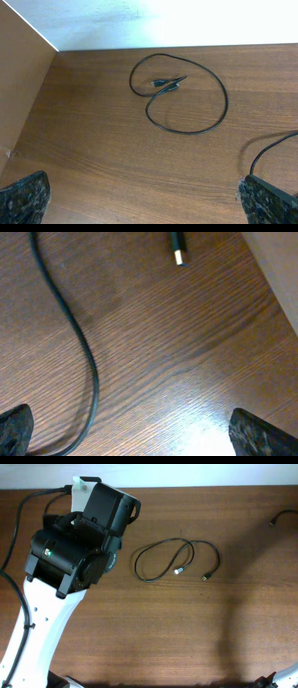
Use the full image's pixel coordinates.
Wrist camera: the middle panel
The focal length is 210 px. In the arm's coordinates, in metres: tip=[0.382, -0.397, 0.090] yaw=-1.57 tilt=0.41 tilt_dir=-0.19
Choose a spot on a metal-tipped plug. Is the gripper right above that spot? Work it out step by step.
Metal-tipped plug: pixel (177, 247)
Going straight down, the gripper lands at: (125, 377)
Error right in the image ≈ 0.044 m
Error up in the image ≈ 0.114 m
Image right, in the arm's axes = (cos(yaw), sin(yaw)) = (cos(-1.57), sin(-1.57)) = (0.001, -1.000)
Image up, in the arm's axes = (-sin(yaw), cos(yaw)) = (1.000, 0.001)
Move = error right × image right + error up × image up = 0.044 × (0.001, -1.000) + 0.114 × (1.000, 0.001) = (0.114, -0.044) m
Target = tip + move = (0.382, -0.397) + (0.114, -0.044) = (0.496, -0.441) m
Length of the move = √(0.114² + (-0.044)²) = 0.122 m
Lined up (within 0.02 m)? 0.122 ≥ 0.02, so no
